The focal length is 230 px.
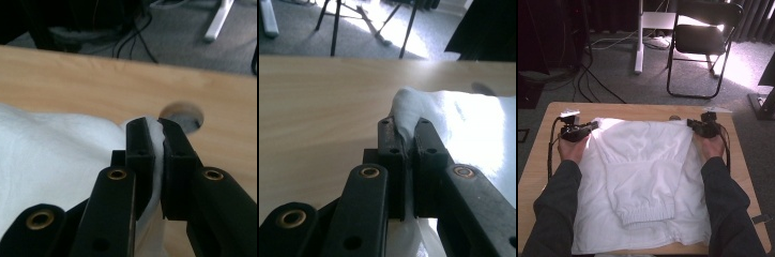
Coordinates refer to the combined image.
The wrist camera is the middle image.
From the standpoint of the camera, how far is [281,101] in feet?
0.792

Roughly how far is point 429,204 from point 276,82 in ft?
0.774

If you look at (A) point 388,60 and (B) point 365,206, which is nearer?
(B) point 365,206

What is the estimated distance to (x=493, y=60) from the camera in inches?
61.06

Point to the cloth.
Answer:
(502, 123)

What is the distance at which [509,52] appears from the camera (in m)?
1.475

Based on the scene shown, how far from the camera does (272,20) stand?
133.2 cm

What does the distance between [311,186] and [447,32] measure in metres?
2.323

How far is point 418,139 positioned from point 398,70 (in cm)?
28.4

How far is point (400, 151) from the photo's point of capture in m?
0.083

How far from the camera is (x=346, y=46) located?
147.3 cm

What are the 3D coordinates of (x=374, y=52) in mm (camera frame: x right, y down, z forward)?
(-90, -498, 1532)

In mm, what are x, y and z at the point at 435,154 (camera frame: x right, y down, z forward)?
(16, 9, 78)

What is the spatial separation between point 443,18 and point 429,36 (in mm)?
558

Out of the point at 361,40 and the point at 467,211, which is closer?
the point at 467,211

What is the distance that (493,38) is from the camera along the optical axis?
4.649ft

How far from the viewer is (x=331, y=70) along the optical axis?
0.303 meters

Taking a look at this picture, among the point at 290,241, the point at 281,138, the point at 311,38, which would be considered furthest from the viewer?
the point at 311,38
